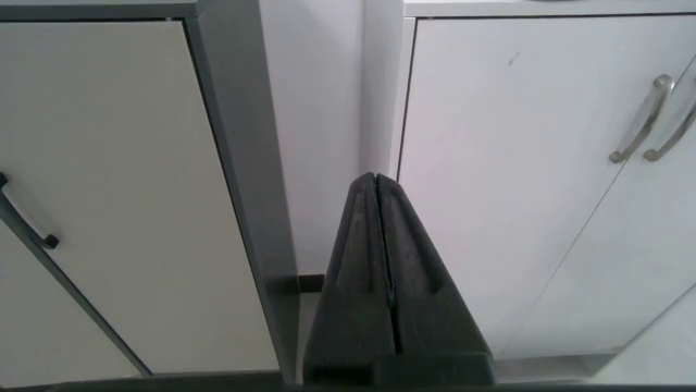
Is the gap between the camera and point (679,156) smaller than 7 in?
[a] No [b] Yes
a
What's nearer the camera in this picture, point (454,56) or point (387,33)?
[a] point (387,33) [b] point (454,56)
b
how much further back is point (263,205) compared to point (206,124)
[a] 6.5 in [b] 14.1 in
a
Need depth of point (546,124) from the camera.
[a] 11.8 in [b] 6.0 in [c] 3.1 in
a
